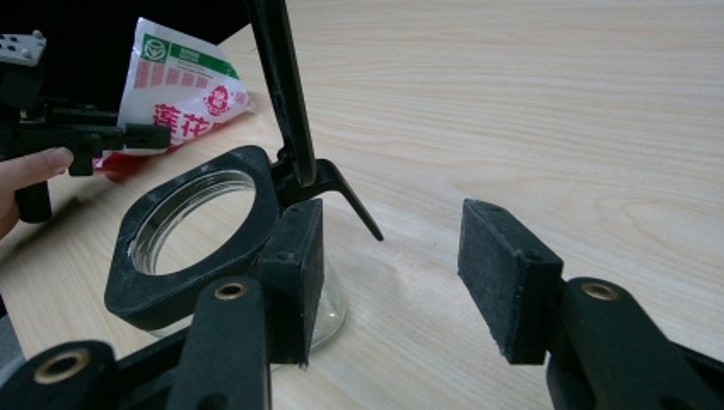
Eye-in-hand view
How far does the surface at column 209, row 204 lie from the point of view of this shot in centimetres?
29.9 centimeters
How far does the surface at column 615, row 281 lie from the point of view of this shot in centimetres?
16.4 centimeters
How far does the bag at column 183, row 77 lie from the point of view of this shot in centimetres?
34.9 centimeters
